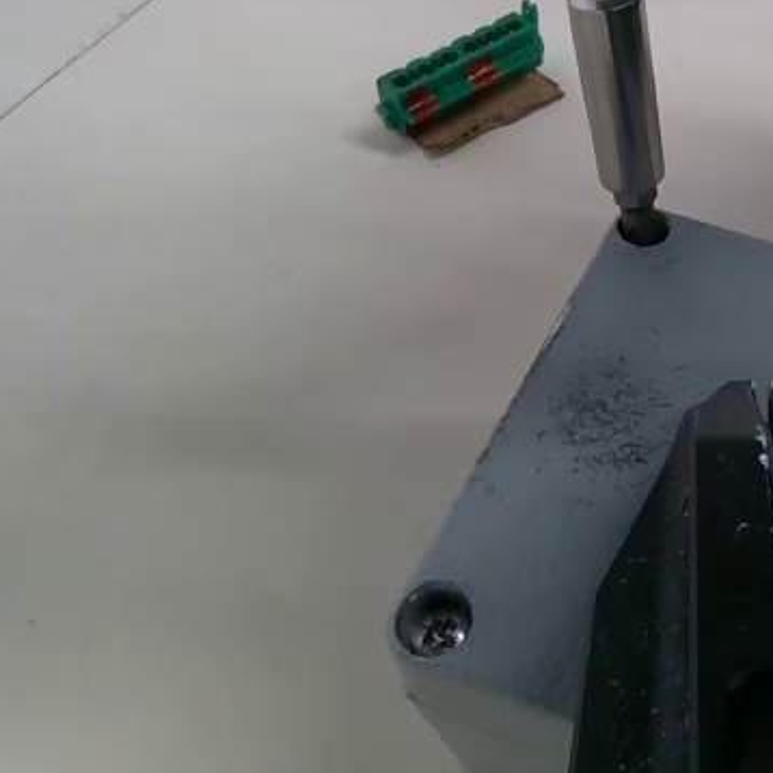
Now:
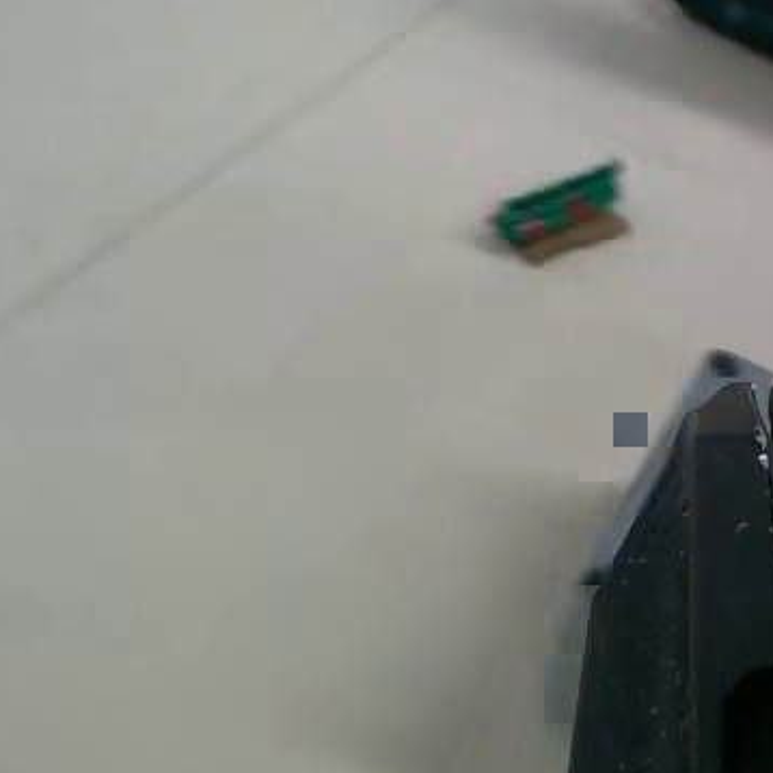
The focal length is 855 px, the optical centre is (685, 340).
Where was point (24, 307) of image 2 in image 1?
out of view
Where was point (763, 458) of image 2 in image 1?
on the gripper
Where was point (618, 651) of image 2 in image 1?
on the gripper
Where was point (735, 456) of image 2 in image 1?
on the gripper
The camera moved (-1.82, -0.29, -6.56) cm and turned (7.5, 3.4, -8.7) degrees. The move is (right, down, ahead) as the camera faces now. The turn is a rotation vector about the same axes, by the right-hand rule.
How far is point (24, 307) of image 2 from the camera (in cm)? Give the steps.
Match in image 1: out of view, so can't triangulate
Estimated depth: about 21.5 cm
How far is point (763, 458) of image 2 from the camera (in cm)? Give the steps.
Match in image 1: it moves with the camera, so can't triangulate
Estimated depth: about 7.7 cm
